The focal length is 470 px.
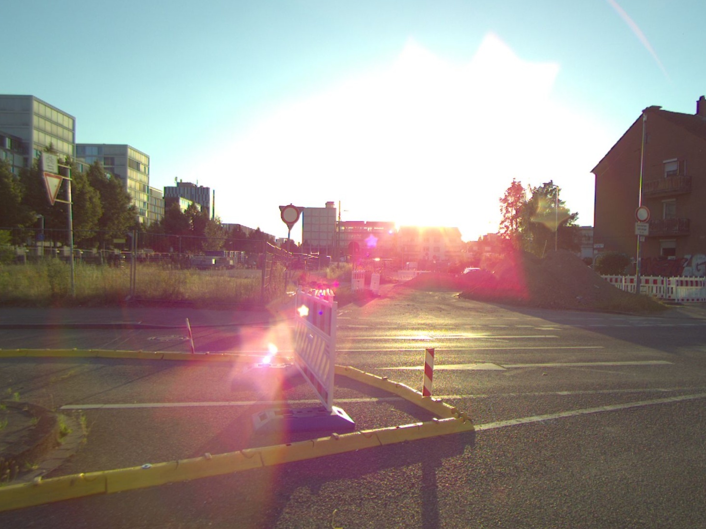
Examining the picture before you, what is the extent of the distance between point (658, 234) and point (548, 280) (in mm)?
20420

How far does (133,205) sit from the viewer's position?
215ft

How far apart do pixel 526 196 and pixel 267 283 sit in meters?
54.0

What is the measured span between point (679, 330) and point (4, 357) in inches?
524

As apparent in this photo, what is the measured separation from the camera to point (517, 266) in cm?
2118

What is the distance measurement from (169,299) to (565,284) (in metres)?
16.2

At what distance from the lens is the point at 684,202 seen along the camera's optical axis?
108 ft

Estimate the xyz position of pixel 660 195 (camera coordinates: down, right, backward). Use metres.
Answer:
(-4.88, 22.40, -34.58)

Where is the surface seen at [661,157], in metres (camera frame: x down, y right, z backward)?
(-7.42, 22.12, -34.09)

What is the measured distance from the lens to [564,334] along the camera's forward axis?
10.0m

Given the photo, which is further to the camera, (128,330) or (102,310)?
(102,310)

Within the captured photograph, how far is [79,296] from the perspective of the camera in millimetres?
12505

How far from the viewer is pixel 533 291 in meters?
19.1

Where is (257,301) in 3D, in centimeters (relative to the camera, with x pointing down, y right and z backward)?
(104, -279, -1371)

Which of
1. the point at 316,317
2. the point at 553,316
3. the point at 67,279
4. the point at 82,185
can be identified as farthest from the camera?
the point at 82,185

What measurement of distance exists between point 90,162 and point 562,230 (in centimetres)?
6231

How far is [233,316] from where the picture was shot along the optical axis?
1164 centimetres

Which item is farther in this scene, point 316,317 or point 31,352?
point 31,352

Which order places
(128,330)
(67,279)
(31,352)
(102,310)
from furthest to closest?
(67,279), (102,310), (128,330), (31,352)

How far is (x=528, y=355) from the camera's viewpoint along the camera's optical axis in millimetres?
7658

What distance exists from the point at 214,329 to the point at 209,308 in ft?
10.4

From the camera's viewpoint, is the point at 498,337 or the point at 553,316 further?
the point at 553,316

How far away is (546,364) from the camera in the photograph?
701cm
